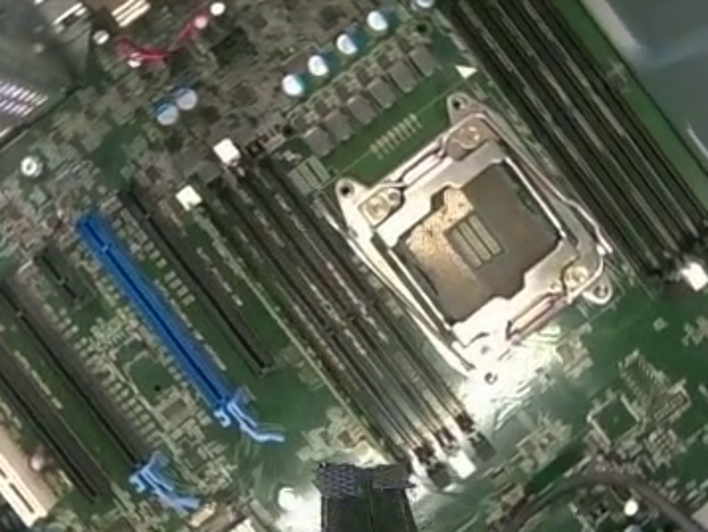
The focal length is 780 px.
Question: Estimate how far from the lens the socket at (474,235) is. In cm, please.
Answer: 31.7 cm

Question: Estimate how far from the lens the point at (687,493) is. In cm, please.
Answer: 33.5 cm

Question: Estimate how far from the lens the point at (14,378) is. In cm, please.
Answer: 30.3 cm

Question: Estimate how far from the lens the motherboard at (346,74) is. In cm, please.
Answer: 30.9 cm

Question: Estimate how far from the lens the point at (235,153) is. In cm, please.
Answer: 29.0 cm

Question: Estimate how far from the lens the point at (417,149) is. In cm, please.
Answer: 31.3 cm

